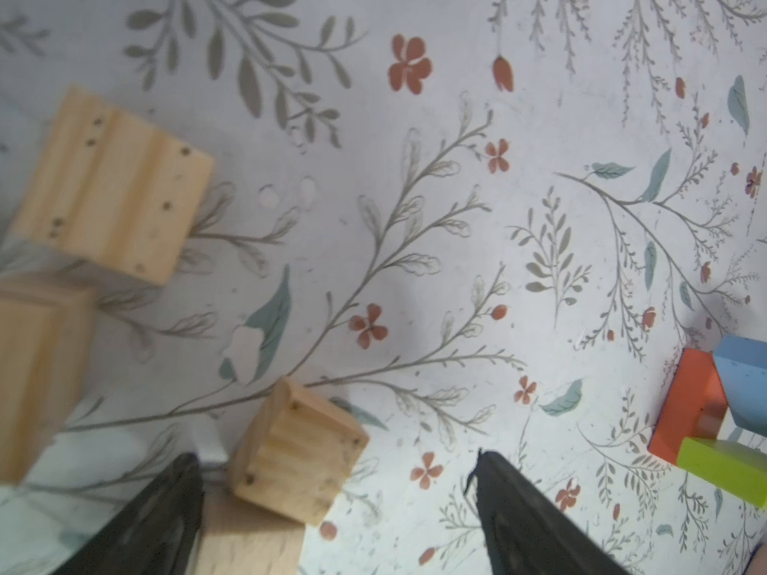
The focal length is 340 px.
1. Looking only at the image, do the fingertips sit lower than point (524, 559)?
No.
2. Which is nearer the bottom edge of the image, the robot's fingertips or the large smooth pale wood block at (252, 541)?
The large smooth pale wood block at (252, 541) is closer to the bottom edge than the robot's fingertips.
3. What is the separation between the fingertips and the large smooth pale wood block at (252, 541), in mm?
Estimated at 27 millimetres.
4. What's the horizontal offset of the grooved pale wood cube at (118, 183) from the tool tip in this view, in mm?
Looks like 46 millimetres to the left.
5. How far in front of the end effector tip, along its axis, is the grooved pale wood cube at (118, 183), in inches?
Close to 0.4 inches.
